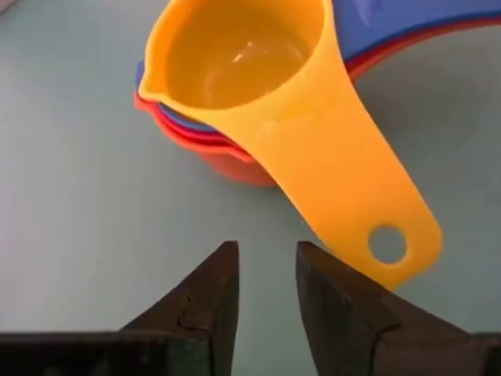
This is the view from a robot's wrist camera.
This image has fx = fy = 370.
(1) Which side of the yellow cup at pixel column 243, row 64, left or right as the camera sees it, would you poke so that it slides farther from the blue cup at pixel column 457, row 19?
Solution: right
(2) Measuring in pixels up from the bottom edge of the photo, is the yellow cup at pixel column 243, row 64 at a lesser height than the yellow handle at pixel column 388, row 245?
Solution: no
(3) If the image were rotated 180 degrees, which side would the blue cup at pixel column 457, row 19 be on, left or right?
Solution: left
(4) Sorting by position in the frame with the highest in the image listed first, which of the yellow cup at pixel column 243, row 64 or the yellow handle at pixel column 388, row 245 comes first?
Solution: the yellow cup
(5) Which direction, right or left as seen by the camera, moves the yellow cup at pixel column 243, row 64 horizontally farther from the yellow handle at pixel column 388, row 245?
Solution: left
(6) If this image were rotated 180 degrees, which side of the gripper would the yellow handle at pixel column 388, row 245 be on, right or left?
Solution: left
